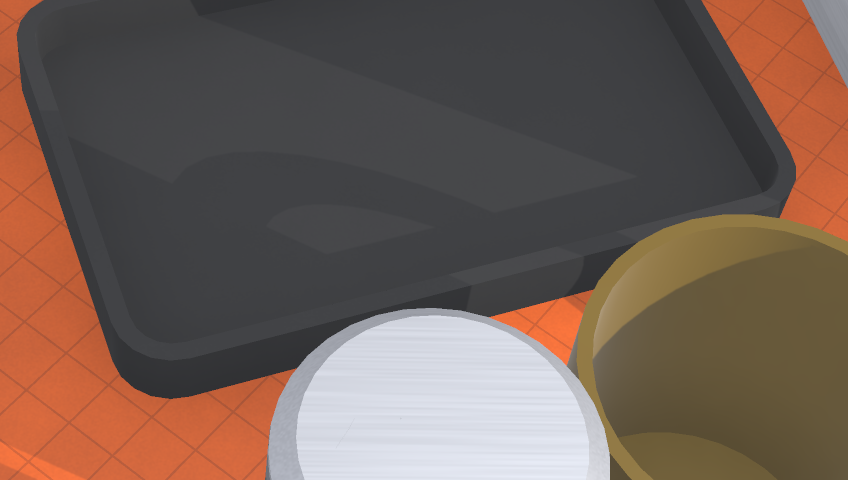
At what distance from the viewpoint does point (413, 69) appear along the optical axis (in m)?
0.51

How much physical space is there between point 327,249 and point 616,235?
0.07 metres

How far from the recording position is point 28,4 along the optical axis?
51.7 centimetres

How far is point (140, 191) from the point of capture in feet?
1.58

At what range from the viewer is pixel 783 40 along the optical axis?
53.8 centimetres

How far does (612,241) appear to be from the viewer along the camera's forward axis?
1.547ft

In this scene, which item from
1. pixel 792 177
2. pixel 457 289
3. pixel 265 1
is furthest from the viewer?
pixel 265 1

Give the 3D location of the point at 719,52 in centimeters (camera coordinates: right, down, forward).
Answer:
(7.6, -4.8, 51.0)

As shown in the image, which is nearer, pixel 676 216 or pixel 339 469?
pixel 339 469

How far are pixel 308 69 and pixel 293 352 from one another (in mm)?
89

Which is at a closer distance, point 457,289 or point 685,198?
point 457,289

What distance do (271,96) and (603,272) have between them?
97 mm

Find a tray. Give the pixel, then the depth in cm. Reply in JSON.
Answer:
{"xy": [372, 160], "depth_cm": 49.5}

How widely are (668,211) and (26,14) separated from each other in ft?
0.55

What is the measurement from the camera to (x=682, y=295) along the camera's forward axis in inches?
16.08

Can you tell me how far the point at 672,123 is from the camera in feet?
1.68

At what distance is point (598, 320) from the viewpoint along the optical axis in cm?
38.1

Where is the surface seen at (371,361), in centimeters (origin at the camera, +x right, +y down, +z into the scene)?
(-0.8, 1.9, 30.7)
